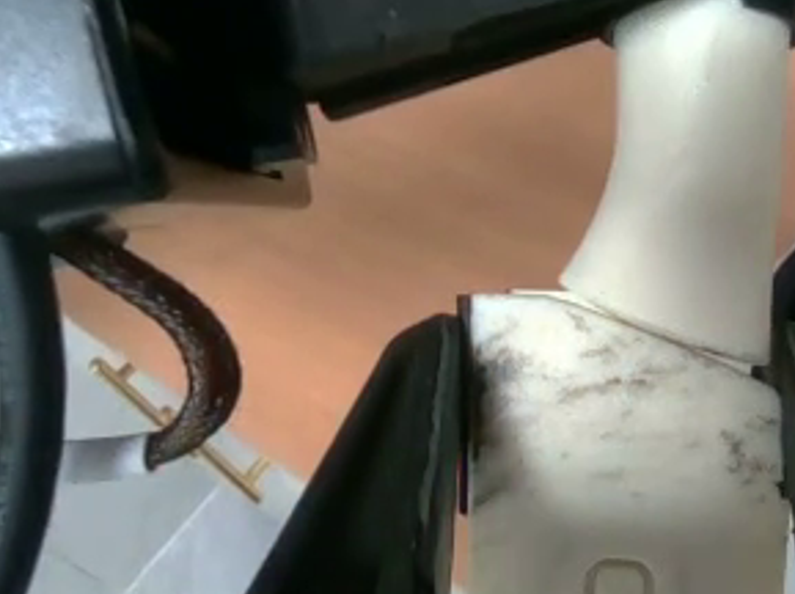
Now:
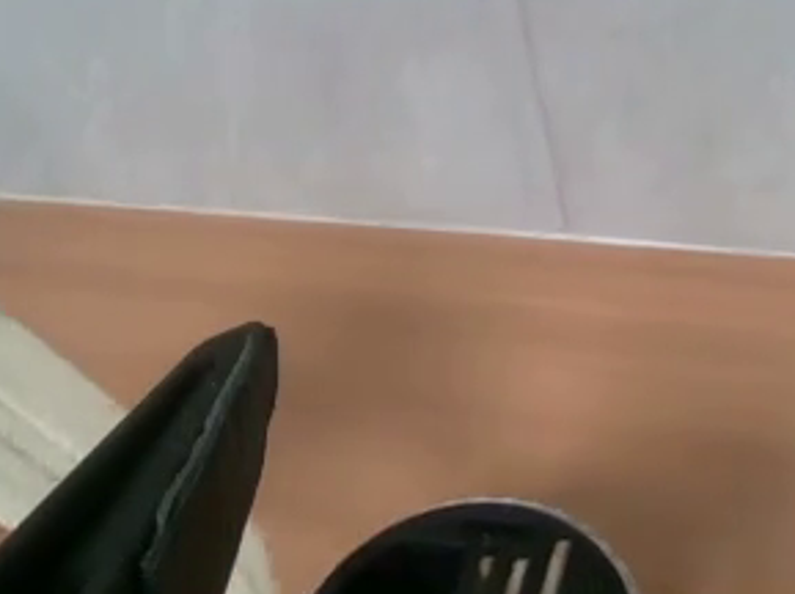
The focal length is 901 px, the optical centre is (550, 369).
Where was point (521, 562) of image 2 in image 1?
out of view
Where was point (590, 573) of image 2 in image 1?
out of view
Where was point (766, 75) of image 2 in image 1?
out of view
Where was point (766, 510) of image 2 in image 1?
out of view
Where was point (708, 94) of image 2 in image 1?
out of view
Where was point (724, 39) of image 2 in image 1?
out of view
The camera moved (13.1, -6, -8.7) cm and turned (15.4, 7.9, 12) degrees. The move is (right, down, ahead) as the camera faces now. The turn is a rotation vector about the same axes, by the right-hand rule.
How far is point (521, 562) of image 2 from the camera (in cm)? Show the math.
Match in image 1: out of view, so can't triangulate
Depth ≈ 36.2 cm
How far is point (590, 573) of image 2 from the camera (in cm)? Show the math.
Match in image 1: out of view, so can't triangulate
Depth ≈ 35.0 cm
